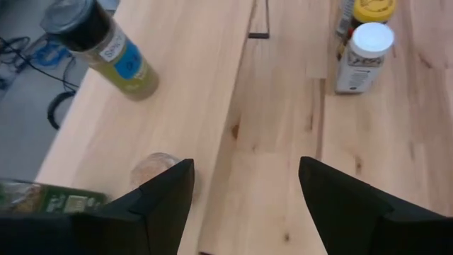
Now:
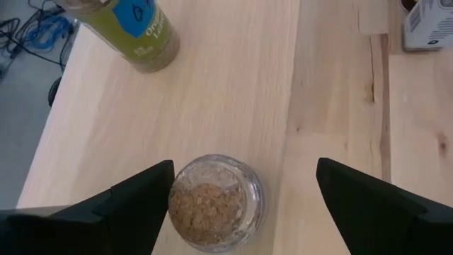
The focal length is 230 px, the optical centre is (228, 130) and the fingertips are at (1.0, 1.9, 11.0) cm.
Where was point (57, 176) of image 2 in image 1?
[64, 169]
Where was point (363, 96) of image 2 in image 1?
[304, 125]
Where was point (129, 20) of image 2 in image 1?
[123, 70]
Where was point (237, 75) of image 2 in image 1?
[194, 106]
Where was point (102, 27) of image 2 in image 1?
[107, 74]
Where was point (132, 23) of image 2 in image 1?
[125, 71]
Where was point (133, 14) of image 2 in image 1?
[126, 66]
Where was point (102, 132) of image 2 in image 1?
[99, 141]
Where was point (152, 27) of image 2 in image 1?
[138, 73]
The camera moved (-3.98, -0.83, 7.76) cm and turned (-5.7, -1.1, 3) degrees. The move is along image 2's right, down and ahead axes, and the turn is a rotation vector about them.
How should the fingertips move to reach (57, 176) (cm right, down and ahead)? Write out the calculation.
Match in image 1: (64, 169)
Lens distortion: small
Without the rotation = (64, 169) rotated by (5.7, 1.1, -3) degrees = (74, 154)
Shift in y = 154 - 176 = -22 px
Pixels from centre = 154 - 130 = 24 px
Depth = (focal length × move down - pixels from centre × move ahead) / shift = (230 × (-0.83) - 24 × 7.76) / (-22) = (-190.9 - 186.24) / (-22) = -377.14 / (-22) = 17.1 cm
Right of the camera ≈ -12.9 cm
Down from the camera ≈ 3.5 cm
Offset = (right, down, depth) - fingertips = (-12.9, 3.5, 17.1) - (1.0, 1.9, 11.0) = (-13.9, 1.6, 6.1) cm
Between the fingers? no
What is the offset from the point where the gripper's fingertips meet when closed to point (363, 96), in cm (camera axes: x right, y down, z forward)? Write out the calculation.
Match in image 1: (304, 125)
Lens distortion: small
Without the rotation = (304, 125) rotated by (5.7, 1.1, -3) degrees = (309, 98)
Shift in x = 309 - 363 = -54 px
Pixels from centre = 309 - 228 = 81 px
Depth = (focal length × move right - pixels from centre × move ahead) / shift = (230 × (-3.98) - 81 × 7.76) / (-54) = (-915.4 - 628.56) / (-54) = -1543.96 / (-54) = 28.6 cm
Right of the camera ≈ 17.0 cm
Down from the camera ≈ -4.2 cm
Offset = (right, down, depth) - fingertips = (17.0, -4.2, 28.6) - (1.0, 1.9, 11.0) = (16.0, -6.1, 17.6) cm
Between the fingers? no
